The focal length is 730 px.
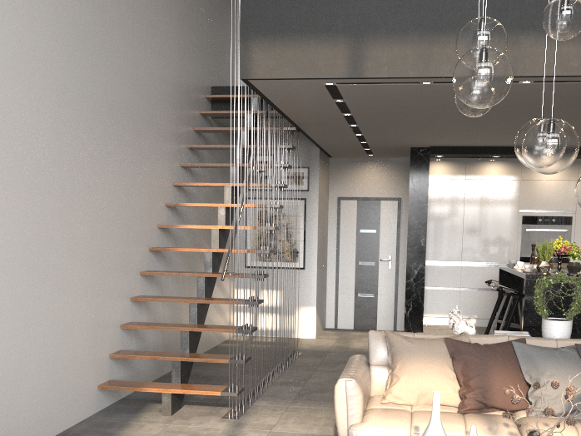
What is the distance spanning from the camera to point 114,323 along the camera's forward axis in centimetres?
626

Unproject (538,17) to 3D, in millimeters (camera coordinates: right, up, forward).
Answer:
(1756, 1400, 5382)

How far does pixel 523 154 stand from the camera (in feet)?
10.6

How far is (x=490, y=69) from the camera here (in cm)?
291

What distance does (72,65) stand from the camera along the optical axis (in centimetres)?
562

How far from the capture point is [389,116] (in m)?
7.37

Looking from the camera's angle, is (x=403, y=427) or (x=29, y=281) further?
(x=29, y=281)

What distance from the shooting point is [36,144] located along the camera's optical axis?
5.06 metres

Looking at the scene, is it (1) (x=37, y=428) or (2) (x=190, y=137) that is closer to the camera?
(1) (x=37, y=428)

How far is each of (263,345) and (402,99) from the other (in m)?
4.30

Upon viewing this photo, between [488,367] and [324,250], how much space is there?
255 inches

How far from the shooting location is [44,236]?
16.8 ft

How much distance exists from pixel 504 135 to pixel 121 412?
5280 millimetres

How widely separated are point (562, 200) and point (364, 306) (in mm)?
3310

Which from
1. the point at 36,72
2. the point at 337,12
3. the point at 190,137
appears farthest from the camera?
the point at 190,137

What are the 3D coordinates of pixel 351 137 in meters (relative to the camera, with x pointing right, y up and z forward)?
(0.74, 0.95, 9.03)

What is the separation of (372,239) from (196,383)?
4937mm

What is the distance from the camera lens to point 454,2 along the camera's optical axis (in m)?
5.48

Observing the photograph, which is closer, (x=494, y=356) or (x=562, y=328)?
(x=494, y=356)

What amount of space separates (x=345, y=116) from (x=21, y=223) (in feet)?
12.0

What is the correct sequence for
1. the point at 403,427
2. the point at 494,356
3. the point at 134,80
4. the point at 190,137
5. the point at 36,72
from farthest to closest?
the point at 190,137 → the point at 134,80 → the point at 36,72 → the point at 494,356 → the point at 403,427

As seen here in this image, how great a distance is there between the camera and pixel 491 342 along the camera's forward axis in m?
4.94

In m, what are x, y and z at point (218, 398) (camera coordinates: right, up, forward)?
(-0.65, -1.62, 6.41)
